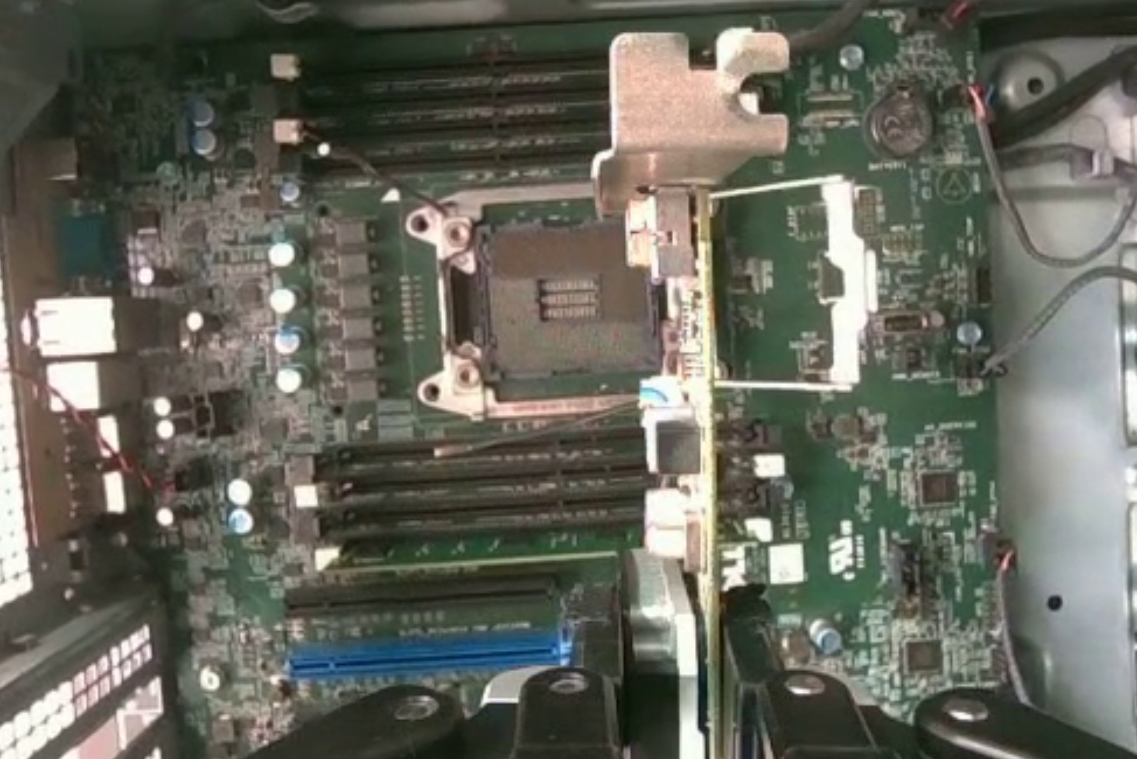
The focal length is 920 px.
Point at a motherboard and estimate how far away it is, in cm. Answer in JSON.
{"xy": [400, 351], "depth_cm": 30.6}
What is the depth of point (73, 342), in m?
0.277
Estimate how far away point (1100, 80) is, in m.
0.323
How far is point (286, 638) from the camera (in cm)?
31.1
